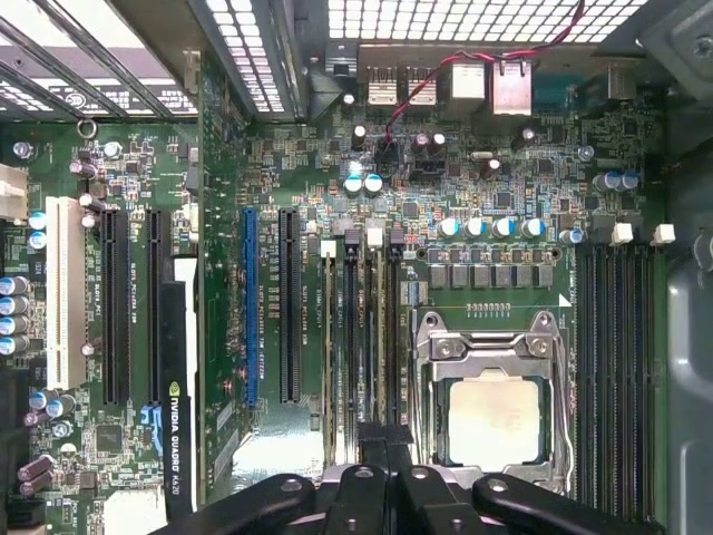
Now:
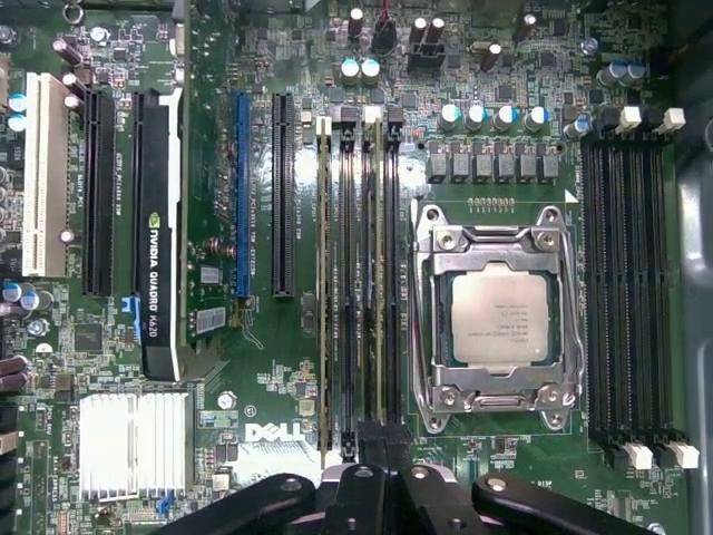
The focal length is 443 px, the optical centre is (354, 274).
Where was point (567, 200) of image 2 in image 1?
[561, 304]
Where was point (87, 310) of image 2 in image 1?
[107, 412]
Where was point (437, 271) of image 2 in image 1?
[435, 378]
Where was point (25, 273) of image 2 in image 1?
[49, 387]
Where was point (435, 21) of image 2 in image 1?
[436, 137]
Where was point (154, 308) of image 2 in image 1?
[176, 468]
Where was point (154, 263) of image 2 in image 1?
[175, 428]
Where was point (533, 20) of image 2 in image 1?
[530, 135]
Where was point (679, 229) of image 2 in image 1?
[667, 332]
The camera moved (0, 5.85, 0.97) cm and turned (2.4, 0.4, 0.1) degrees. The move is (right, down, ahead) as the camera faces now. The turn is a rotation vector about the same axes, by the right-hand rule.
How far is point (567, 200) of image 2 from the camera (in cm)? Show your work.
In image 1: (561, 304)
Lens distortion: small
Without the rotation = (561, 304) rotated by (-2.4, -0.4, -0.1) degrees = (558, 322)
Disparity in y = 322 - 200 = 122 px
Pixels from centre = 322 - 274 = 48 px
Depth = (focal length × move down - pixels from centre × move ahead) / disparity = (443 × 5.85 - 48 × 0.97) / 122 = (2591.55 - 46.56) / 122 = 2544.99 / 122 = 20.9 cm
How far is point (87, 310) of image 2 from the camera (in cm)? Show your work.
In image 1: (107, 412)
Lens distortion: small
Without the rotation = (107, 412) rotated by (-2.4, -0.4, -0.1) degrees = (100, 434)
Disparity in y = 434 - 310 = 124 px
Pixels from centre = 434 - 274 = 160 px
Depth = (focal length × move down - pixels from centre × move ahead) / disparity = (443 × 5.85 - 160 × 0.97) / 124 = (2591.55 - 155.2) / 124 = 2436.35 / 124 = 19.6 cm
